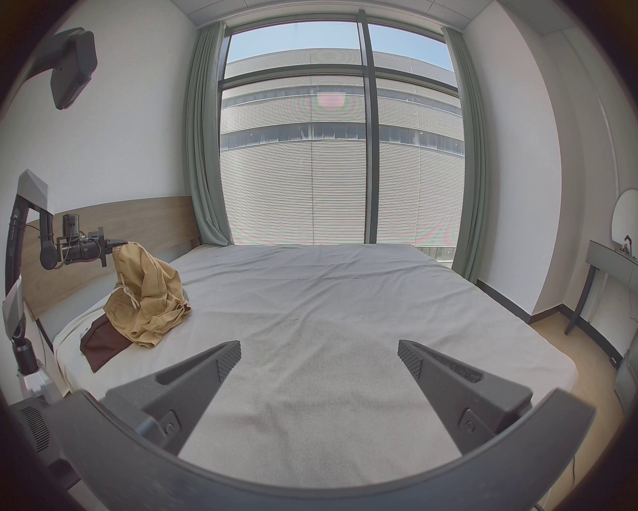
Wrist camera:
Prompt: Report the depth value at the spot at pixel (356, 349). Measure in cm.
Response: ~40.3 cm

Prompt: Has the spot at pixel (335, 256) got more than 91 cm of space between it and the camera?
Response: yes

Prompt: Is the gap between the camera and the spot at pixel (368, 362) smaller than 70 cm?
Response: yes

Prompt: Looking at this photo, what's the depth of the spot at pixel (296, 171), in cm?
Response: ~140.3 cm

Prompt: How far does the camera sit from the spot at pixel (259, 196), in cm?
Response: ~144.8 cm

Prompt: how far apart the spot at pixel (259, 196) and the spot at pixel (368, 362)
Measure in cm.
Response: ~148.7 cm

